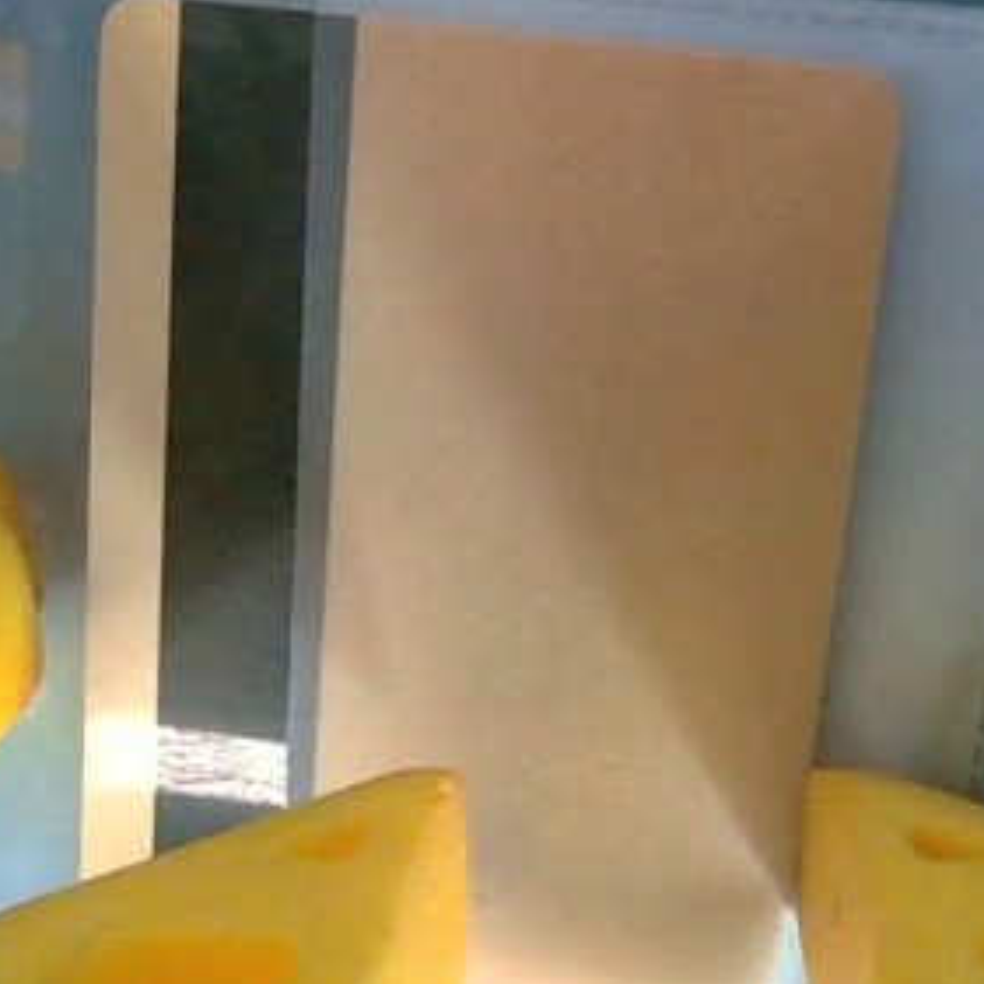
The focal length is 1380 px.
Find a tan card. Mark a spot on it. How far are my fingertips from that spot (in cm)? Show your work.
Where the fingertips would meet: pixel (643, 840), depth ≈ 9.3 cm
Tan card: pixel (614, 250), depth ≈ 8.9 cm
Forward = object depth − fingertip depth = 8.9 − 9.3 = -0.4 cm
Right of the fingertips ≈ -0.2 cm
Down from the fingertips ≈ -4.0 cm
Total distance = √(forward² + right² + down²) = √((-0.4)² + (-0.2)² + (-4.0)²) = 4.0 cm
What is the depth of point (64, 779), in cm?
11.5
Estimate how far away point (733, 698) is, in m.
0.091
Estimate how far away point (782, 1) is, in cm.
8.8
